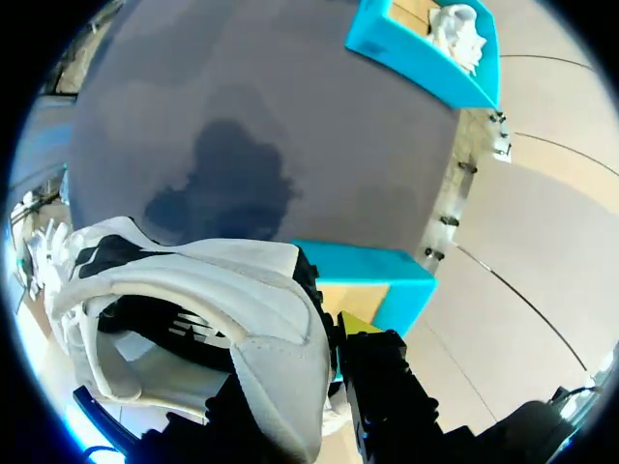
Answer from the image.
As for point (165, 207) and point (465, 230), the farther away is point (465, 230).
The real-world distance between point (314, 102) and point (429, 158) is approximately 0.288 metres.
Out of point (460, 198) and point (243, 72), closest to the camera is point (243, 72).
Weighing point (429, 158) against point (314, 102) for camera distance, the nearer is point (314, 102).
